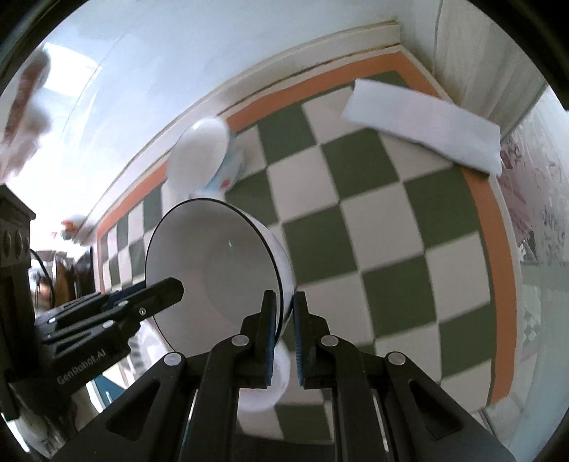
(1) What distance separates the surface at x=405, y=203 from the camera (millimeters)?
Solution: 214 millimeters
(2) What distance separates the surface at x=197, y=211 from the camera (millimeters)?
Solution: 140 millimeters
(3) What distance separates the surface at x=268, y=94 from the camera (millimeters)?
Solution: 295 millimeters
